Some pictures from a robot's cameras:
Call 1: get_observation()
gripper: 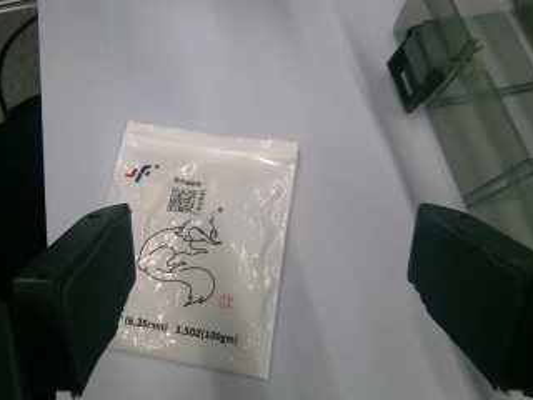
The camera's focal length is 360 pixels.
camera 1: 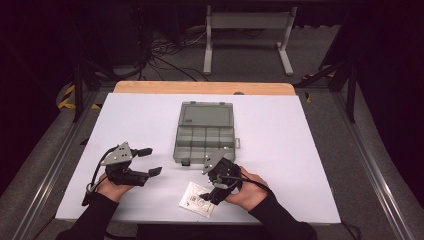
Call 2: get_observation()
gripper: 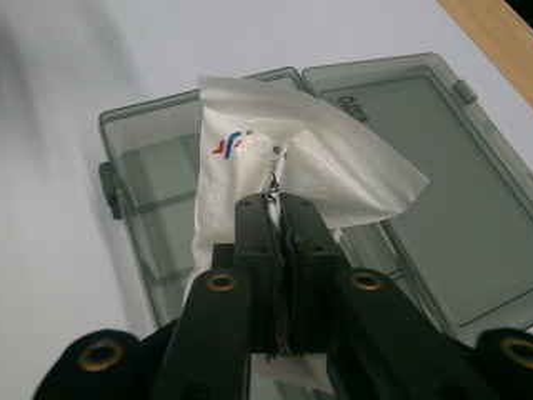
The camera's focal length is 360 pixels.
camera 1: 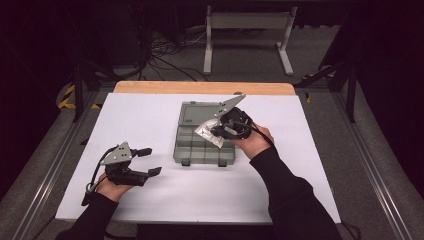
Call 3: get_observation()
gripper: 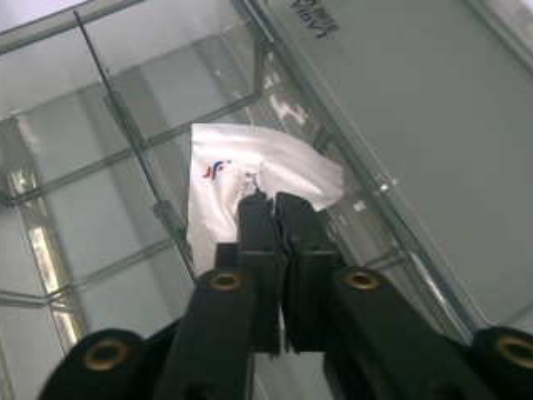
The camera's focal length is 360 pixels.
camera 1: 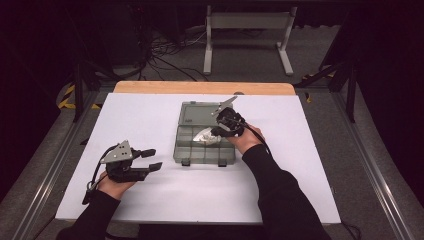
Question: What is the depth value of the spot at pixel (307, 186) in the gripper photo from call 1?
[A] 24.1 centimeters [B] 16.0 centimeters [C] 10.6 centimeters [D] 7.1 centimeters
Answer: [B]

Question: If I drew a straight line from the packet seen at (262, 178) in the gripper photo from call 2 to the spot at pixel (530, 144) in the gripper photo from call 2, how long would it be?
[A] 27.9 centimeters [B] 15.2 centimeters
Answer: [A]

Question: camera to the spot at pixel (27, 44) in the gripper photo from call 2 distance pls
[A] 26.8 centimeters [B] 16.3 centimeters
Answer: [A]

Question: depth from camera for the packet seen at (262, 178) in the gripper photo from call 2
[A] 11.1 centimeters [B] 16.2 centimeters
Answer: [A]

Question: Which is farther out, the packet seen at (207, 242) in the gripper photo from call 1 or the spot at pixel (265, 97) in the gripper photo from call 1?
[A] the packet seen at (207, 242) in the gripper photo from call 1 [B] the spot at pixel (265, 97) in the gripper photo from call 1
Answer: [B]

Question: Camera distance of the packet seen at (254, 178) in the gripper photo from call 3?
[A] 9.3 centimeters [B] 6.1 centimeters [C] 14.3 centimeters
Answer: [C]

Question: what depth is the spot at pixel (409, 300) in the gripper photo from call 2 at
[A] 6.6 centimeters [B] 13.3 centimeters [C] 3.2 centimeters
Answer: [A]

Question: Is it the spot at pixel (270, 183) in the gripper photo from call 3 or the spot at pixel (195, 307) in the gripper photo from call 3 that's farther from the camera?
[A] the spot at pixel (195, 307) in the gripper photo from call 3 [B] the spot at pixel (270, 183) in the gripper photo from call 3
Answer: [B]

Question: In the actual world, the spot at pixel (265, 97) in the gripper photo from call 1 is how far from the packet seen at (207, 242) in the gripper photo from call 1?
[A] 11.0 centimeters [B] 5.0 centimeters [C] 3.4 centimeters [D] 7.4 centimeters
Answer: [D]

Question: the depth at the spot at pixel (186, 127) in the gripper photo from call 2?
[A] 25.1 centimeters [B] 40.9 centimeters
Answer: [A]

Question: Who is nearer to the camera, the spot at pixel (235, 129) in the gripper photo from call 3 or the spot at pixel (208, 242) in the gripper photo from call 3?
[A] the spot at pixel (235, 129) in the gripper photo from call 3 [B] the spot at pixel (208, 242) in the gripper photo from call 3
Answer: [B]

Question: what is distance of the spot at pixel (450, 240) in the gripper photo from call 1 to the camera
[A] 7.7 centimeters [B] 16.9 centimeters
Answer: [A]

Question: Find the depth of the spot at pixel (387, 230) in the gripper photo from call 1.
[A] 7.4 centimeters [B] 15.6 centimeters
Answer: [B]

